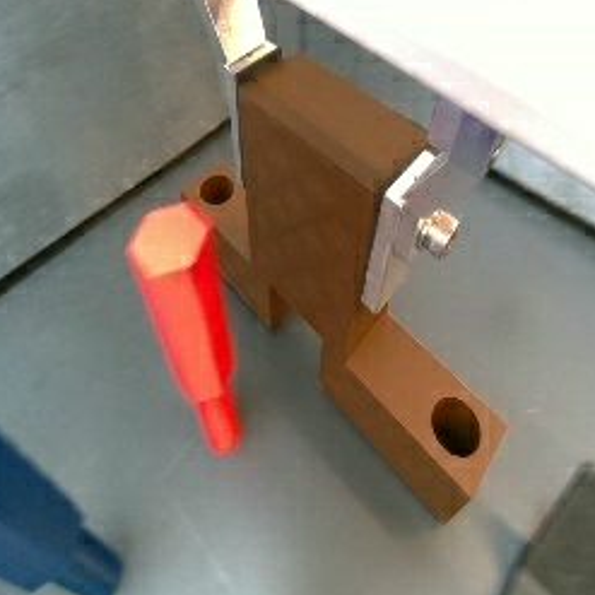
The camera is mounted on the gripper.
Prompt: Depth of point (249,114) from the viewer? Give it in centimetres.
Response: about 14.5 centimetres

Prompt: Quick one: depth of point (251,119)? Give it in centimetres.
Response: about 14.4 centimetres

Prompt: Identify whichever of point (234,355) and point (275,540) lies farther from the camera.
Response: point (234,355)

Prompt: Calculate the distance from point (251,119) to point (234,355). Give it in centimetres.
Response: about 9.8 centimetres

